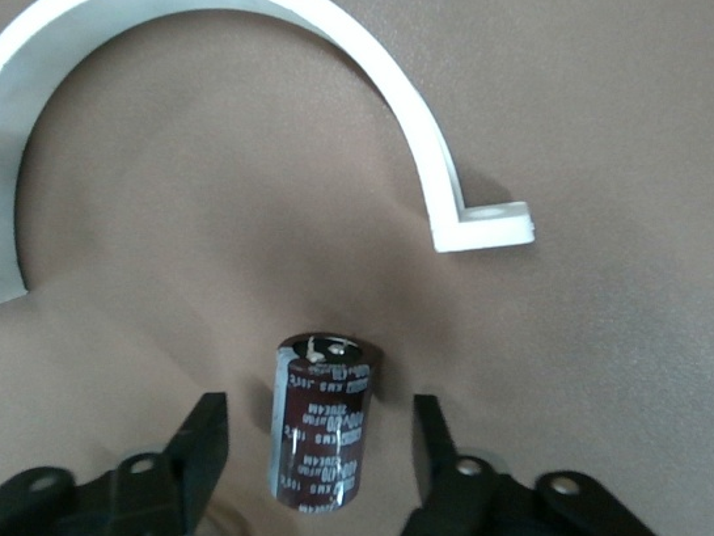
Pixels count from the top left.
### how long is the thing, the upright electrolytic capacitor
(in millimeters)
52

### how far apart the white curved clamp at pixel (190,4) and the upright electrolytic capacitor at pixel (325,418)
(in millimeters)
129

### Tell me if the upright electrolytic capacitor would slide into a 50 mm opening without touching the sides. True or false?
true

